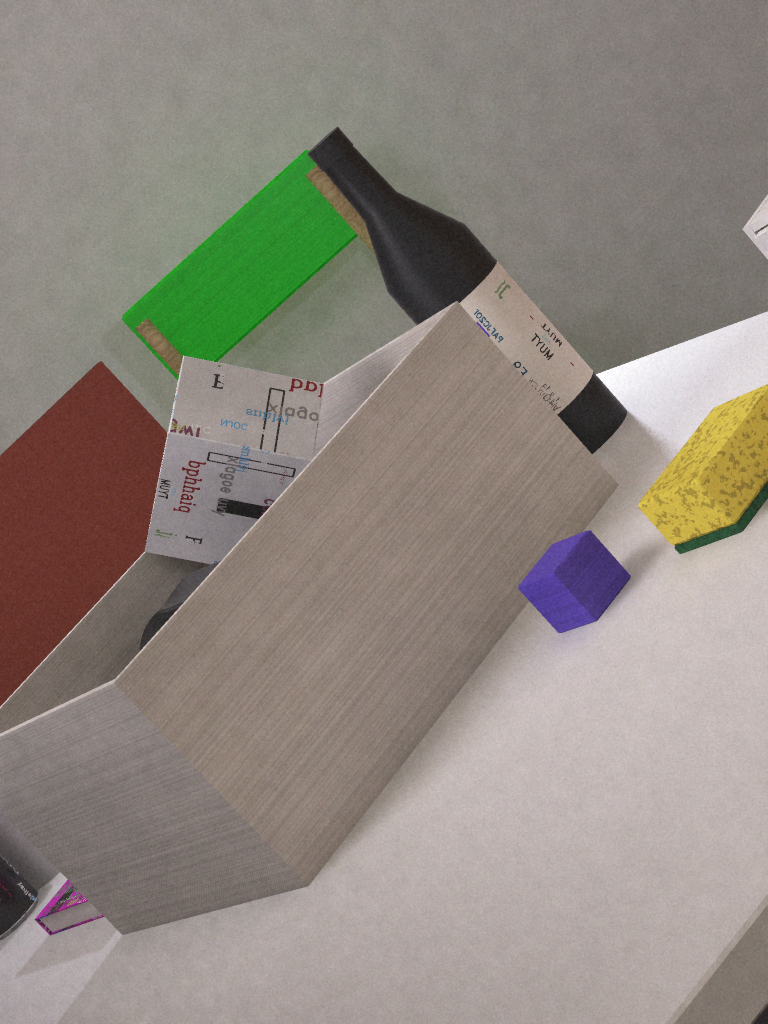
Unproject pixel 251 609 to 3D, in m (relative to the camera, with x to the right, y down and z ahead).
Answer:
(-0.081, 0.059, 1.404)

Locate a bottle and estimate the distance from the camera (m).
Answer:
[466, 273], 1.673 m

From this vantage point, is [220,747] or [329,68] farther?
[329,68]

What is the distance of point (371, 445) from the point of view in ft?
4.86

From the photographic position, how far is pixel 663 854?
3.409 ft

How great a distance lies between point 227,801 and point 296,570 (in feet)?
0.51

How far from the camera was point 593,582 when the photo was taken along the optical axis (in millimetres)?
1382

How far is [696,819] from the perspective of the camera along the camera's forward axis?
41.08 inches

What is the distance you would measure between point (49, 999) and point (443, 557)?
420 millimetres

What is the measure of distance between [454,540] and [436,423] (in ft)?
0.26

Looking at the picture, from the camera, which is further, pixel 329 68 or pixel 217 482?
pixel 329 68

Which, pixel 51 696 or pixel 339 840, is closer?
pixel 339 840

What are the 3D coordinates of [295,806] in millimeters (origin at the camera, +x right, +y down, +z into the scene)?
(-53, 177, 1383)

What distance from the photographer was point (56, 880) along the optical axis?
1858 mm

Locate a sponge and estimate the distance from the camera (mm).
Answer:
(714,476), 1313 mm

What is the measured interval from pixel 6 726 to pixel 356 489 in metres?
0.31

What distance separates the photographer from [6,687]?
103.04 inches

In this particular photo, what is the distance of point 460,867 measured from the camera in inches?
47.78

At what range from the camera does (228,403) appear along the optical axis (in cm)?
156.8
